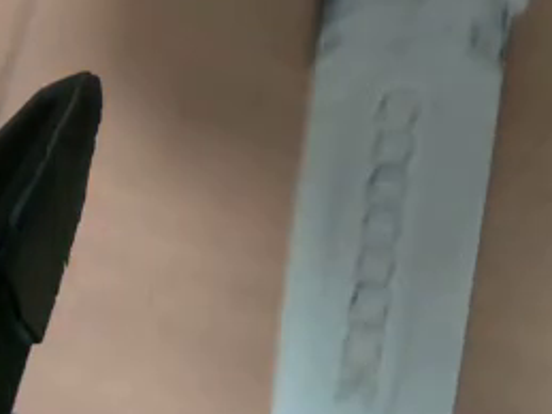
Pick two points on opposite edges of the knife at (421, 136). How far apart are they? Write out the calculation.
Real span: about 4.9 cm
Edges: (308, 114), (492, 151)
Span in the image = sqrt((492 - 308)^2 + (151 - 114)^2) = 188 px
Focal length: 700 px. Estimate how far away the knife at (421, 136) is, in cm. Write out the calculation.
Distance from the camera = focal length * real span / span in the image = 700 * 4.9 / 188 = 18.2 cm
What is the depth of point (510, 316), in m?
0.191
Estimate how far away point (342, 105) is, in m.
0.187
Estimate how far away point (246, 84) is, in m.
0.198
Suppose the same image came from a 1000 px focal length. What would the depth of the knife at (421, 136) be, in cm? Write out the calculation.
Distance from the camera = focal length * real span / span in the image = 1000 * 4.9 / 188 = 26.1 cm
